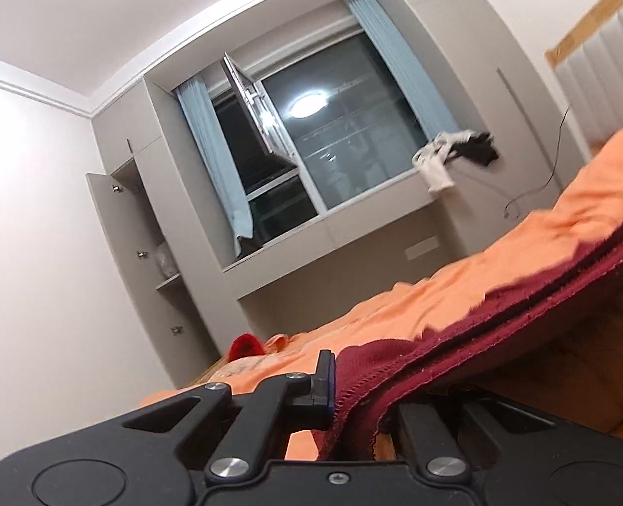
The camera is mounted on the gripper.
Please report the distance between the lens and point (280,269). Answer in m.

2.16 m

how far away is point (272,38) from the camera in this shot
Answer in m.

2.63 m

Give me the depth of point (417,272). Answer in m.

2.51 m

